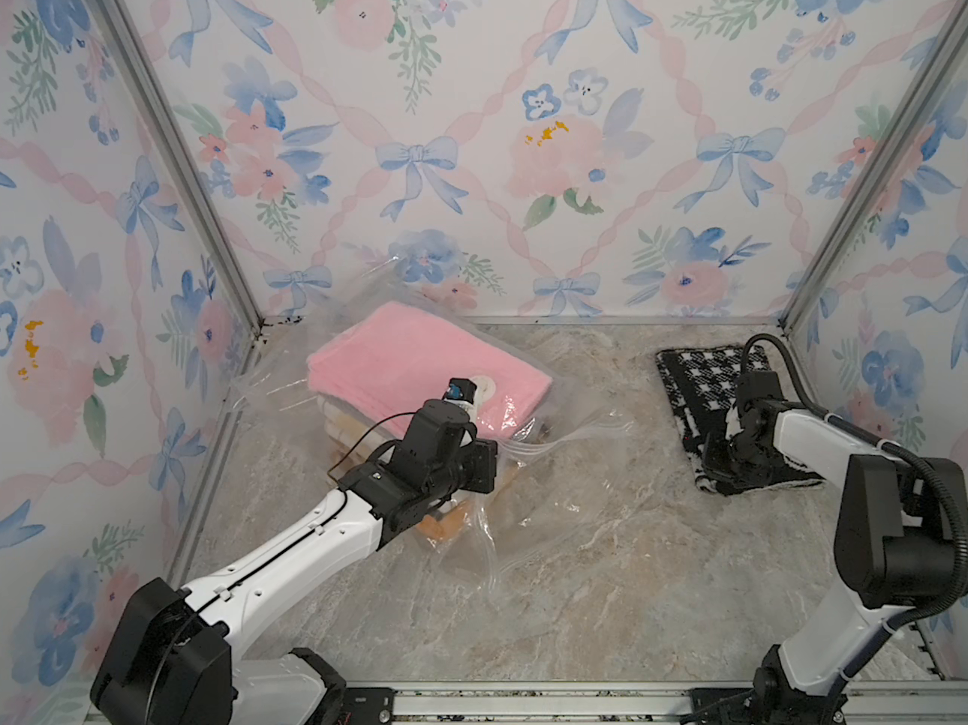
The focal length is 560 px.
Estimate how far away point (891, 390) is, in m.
0.969
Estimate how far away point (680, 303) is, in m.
1.233
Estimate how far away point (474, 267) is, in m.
1.170
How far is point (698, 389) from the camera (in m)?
1.064
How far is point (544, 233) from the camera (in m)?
1.106
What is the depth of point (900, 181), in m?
0.949
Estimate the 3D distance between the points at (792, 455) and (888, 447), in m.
0.133
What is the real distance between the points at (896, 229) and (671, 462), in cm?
55.2
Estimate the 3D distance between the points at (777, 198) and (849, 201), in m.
0.127
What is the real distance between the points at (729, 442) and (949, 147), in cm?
56.4
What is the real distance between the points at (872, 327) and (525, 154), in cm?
70.2
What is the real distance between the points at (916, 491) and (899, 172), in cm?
67.8
